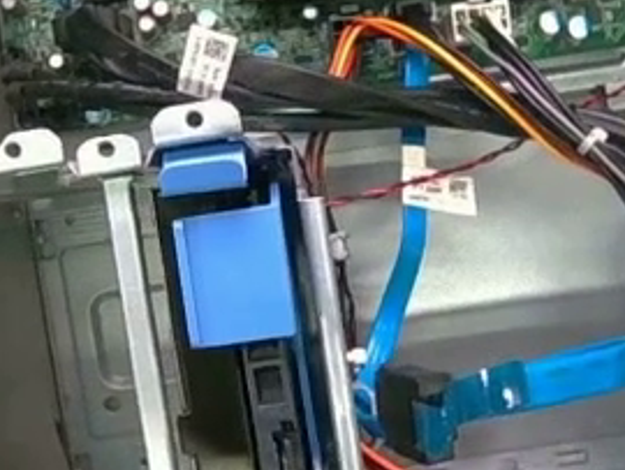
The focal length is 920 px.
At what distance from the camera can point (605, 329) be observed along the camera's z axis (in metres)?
0.341

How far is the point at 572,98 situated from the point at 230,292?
19.1 centimetres

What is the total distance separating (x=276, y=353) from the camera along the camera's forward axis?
18.5 centimetres

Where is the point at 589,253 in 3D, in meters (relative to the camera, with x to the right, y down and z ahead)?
(0.101, 0.007, 0.339)

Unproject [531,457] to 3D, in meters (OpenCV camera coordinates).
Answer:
(0.081, 0.083, 0.345)

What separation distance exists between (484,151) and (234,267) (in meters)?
0.130

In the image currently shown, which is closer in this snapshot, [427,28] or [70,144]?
[427,28]

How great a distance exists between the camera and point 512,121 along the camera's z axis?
26.5cm

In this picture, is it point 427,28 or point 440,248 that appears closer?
point 427,28

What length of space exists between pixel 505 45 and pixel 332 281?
118 mm

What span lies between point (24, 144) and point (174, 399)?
0.196 feet

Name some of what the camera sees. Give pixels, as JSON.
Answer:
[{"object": "blue flat disk wire", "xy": [542, 373]}]

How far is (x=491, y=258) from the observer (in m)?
0.339

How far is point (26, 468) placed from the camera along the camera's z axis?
0.273 meters

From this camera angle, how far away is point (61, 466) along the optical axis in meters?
0.310

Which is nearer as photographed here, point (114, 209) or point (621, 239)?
point (114, 209)

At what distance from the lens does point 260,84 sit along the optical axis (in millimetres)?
250

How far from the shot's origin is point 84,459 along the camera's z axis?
0.333 meters
